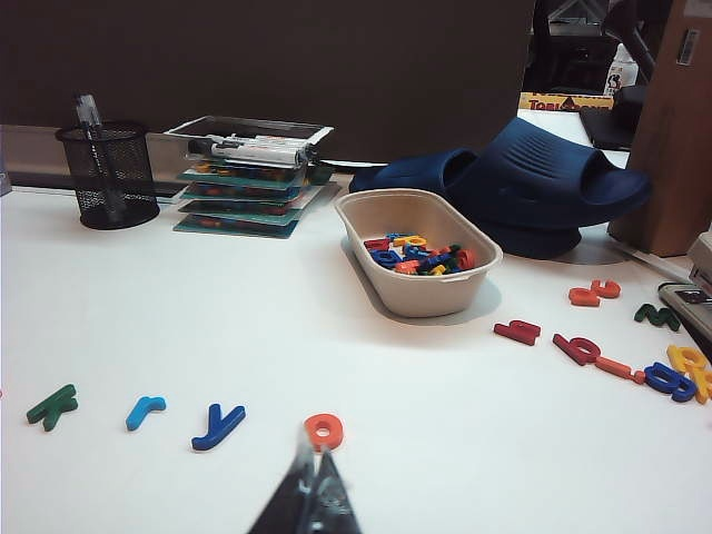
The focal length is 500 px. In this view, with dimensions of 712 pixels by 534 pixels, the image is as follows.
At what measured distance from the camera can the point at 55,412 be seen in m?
0.315

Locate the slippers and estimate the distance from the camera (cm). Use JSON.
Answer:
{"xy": [534, 184], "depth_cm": 48.5}

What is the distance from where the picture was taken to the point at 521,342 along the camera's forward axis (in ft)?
1.289

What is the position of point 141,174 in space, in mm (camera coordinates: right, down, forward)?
(-246, -102, 568)

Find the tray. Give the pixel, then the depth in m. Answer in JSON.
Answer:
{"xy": [414, 292], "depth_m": 0.390}

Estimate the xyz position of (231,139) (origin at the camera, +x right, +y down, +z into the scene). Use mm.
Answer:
(-160, -154, 620)

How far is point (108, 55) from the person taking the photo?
69.3 cm

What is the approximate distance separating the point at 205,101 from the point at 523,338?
1.794ft

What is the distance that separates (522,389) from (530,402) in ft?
0.037

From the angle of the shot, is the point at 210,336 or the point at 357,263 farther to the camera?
the point at 357,263

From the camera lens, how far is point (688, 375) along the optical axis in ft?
1.181

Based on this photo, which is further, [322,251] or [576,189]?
[322,251]

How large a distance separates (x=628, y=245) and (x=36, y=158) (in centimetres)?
80.3

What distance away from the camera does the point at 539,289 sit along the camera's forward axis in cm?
46.3

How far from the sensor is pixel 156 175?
734 mm

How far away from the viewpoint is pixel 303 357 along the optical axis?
0.372 metres

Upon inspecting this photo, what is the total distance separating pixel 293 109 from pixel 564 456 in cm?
56.0

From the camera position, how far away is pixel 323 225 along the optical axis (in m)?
0.582

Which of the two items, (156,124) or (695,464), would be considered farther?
(156,124)
